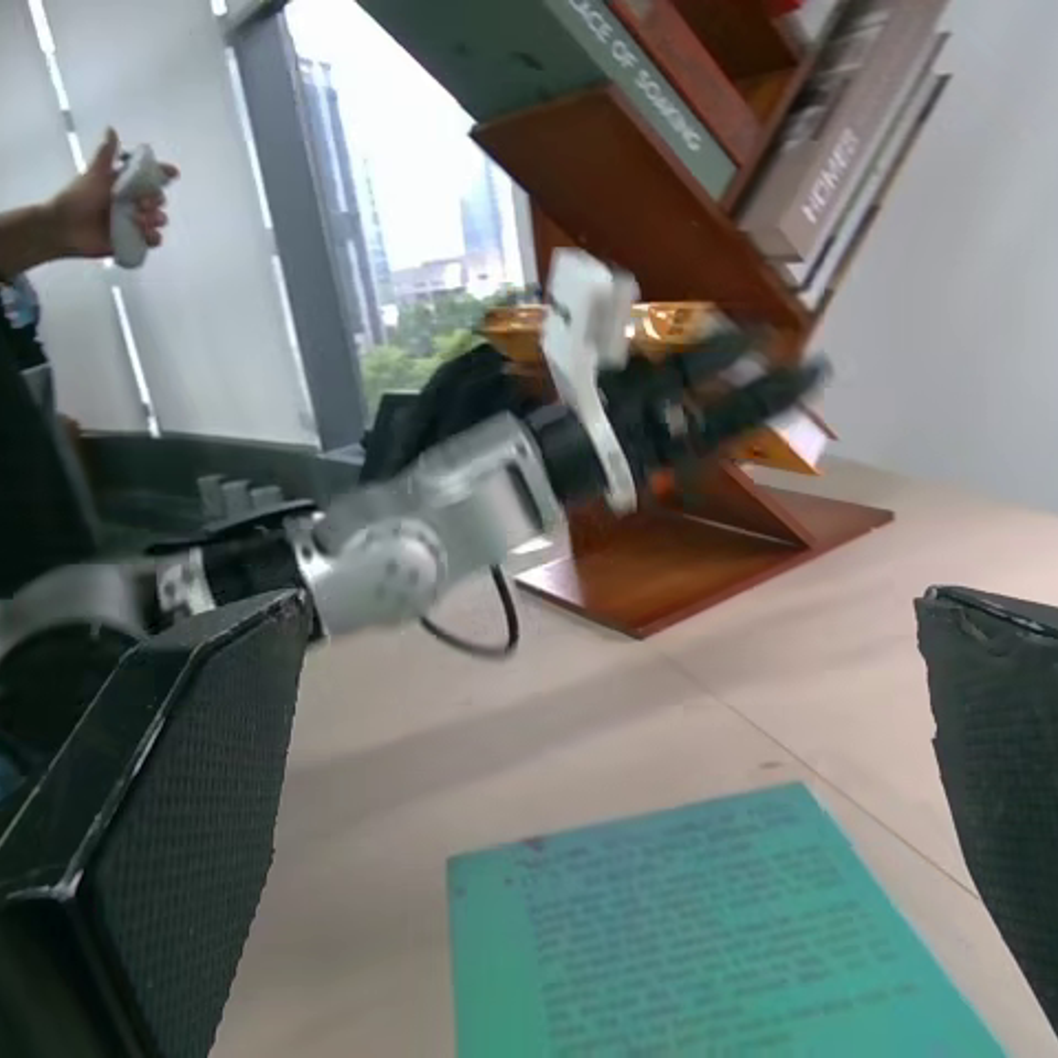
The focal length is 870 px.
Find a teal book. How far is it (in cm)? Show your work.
Position in the image: (715, 926)
Opposite edges: (450, 921), (904, 921)
Apparent span = 904 - 450 = 454 px
True span ≈ 16.6 cm
Distance from the camera = focal length * true span / apparent span = 870 * 16.6 / 454 = 31.8 cm
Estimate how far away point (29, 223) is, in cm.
89.9
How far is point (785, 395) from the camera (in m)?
0.446
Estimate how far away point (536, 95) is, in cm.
55.1
